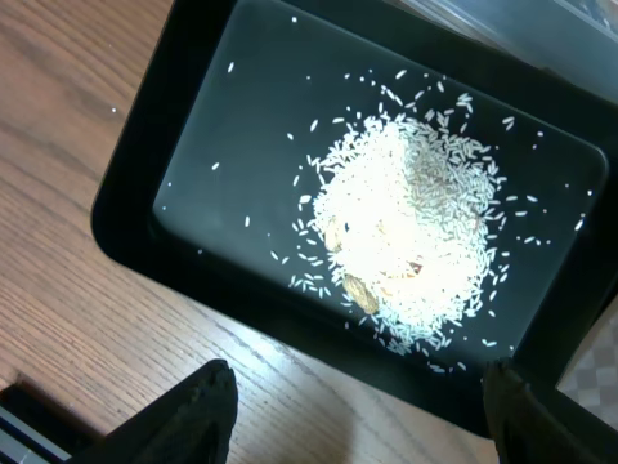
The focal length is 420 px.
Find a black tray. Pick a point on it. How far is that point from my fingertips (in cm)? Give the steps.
Where the fingertips would meet: at (351, 381), depth ~ 9.5 cm
Black tray: at (582, 156), depth ~ 24.8 cm
Ahead = object depth - fingertip depth = 24.8 - 9.5 = 15.3 cm
Right of the fingertips ~ 13.6 cm
Down from the fingertips ~ -7.9 cm
Distance = sqrt(ahead**2 + right**2 + down**2) = sqrt(15.3**2 + 13.6**2 + (-7.9)**2) = 21.9 cm
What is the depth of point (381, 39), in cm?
24.3
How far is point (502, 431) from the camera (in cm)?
8.7
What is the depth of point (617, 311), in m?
0.253
